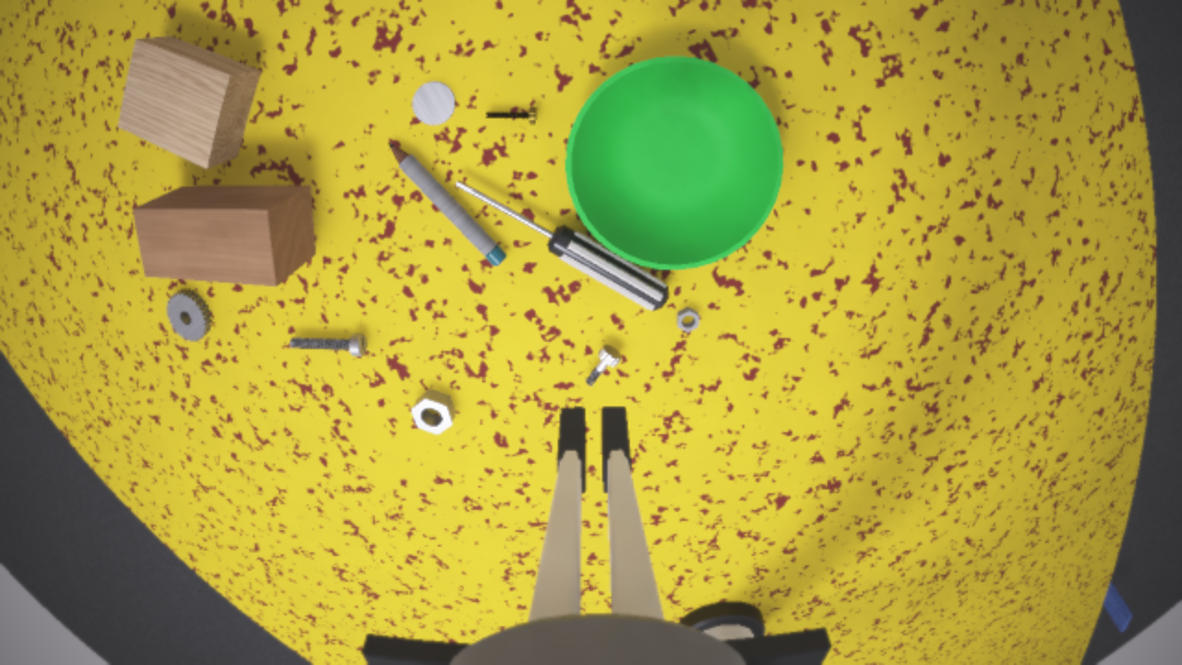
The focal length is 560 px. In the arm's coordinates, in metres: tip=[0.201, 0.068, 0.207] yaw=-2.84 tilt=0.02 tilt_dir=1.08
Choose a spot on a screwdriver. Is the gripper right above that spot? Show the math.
Screwdriver: pixel (593, 259)
Going straight down, the gripper lands at: (595, 264)
Gap right in the image ≈ -0.001 m
Gap up in the image ≈ 0.003 m
Image right, in the arm's axes = (cos(yaw), sin(yaw)) = (cos(-2.84), sin(-2.84)) = (-0.955, -0.297)
Image up, in the arm's axes = (-sin(yaw), cos(yaw)) = (0.297, -0.955)
Move = gap right × image right + gap up × image up = -0.001 × (-0.955, -0.297) + 0.003 × (0.297, -0.955) = (0.002, -0.003) m
New position = tip + move = (0.201, 0.068) + (0.002, -0.003) = (0.203, 0.065) m
Length of the move = √(0.002² + (-0.003)²) = 0.004 m
Lined up (within 0.02 m)? 0.004 < 0.02, so yes
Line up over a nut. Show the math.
Nut: pixel (687, 313)
Going straight down, the gripper lands at: (595, 264)
Gap right in the image ≈ 0.056 m
Gap up in the image ≈ -0.036 m
Image right, in the arm's axes = (cos(yaw), sin(yaw)) = (cos(-2.84), sin(-2.84)) = (-0.955, -0.297)
Image up, in the arm's axes = (-sin(yaw), cos(yaw)) = (0.297, -0.955)
Move = gap right × image right + gap up × image up = 0.056 × (-0.955, -0.297) + (-0.036) × (0.297, -0.955) = (-0.064, 0.018) m
New position = tip + move = (0.201, 0.068) + (-0.064, 0.018) = (0.137, 0.086) m
Length of the move = √((-0.064)² + 0.018²) = 0.066 m
Lined up before the move (within 0.02 m)? 0.066 ≥ 0.02, so no
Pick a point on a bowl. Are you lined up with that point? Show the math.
Bowl: pixel (675, 163)
Going straight down, the gripper lands at: (595, 264)
Gap right in the image ≈ 0.044 m
Gap up in the image ≈ 0.054 m
Image right, in the arm's axes = (cos(yaw), sin(yaw)) = (cos(-2.84), sin(-2.84)) = (-0.955, -0.297)
Image up, in the arm's axes = (-sin(yaw), cos(yaw)) = (0.297, -0.955)
Move = gap right × image right + gap up × image up = 0.044 × (-0.955, -0.297) + 0.054 × (0.297, -0.955) = (-0.026, -0.065) m
New position = tip + move = (0.201, 0.068) + (-0.026, -0.065) = (0.175, 0.003) m
Length of the move = √((-0.026)² + (-0.065)²) = 0.070 m
Lined up (within 0.02 m)? 0.070 ≥ 0.02, so no
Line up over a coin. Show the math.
Coin: pixel (434, 102)
Going straight down, the gripper lands at: (595, 264)
Gap right in the image ≈ -0.087 m
Gap up in the image ≈ 0.093 m
Image right, in the arm's axes = (cos(yaw), sin(yaw)) = (cos(-2.84), sin(-2.84)) = (-0.955, -0.297)
Image up, in the arm's axes = (-sin(yaw), cos(yaw)) = (0.297, -0.955)
Move = gap right × image right + gap up × image up = -0.087 × (-0.955, -0.297) + 0.093 × (0.297, -0.955) = (0.111, -0.063) m
New position = tip + move = (0.201, 0.068) + (0.111, -0.063) = (0.312, 0.005) m
Length of the move = √(0.111² + (-0.063)²) = 0.128 m
Lined up before the move (within 0.02 m)? 0.128 ≥ 0.02, so no
